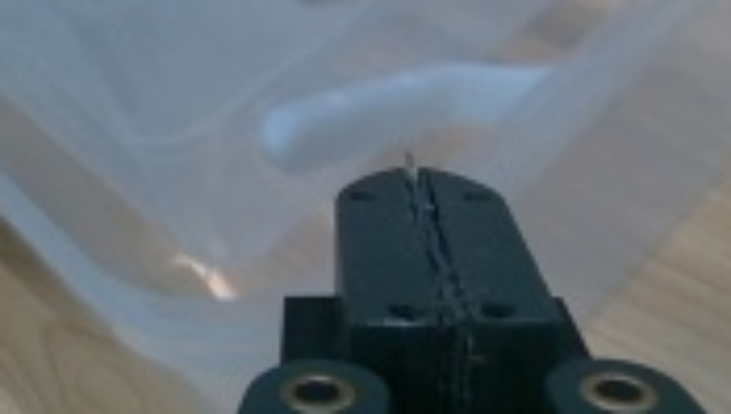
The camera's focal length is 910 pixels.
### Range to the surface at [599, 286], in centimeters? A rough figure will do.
23

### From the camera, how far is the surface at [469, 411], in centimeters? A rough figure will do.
8

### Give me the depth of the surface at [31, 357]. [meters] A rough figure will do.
0.25

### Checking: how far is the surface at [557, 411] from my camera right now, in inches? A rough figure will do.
3

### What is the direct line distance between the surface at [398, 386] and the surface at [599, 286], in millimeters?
156

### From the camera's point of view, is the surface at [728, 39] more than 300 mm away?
no

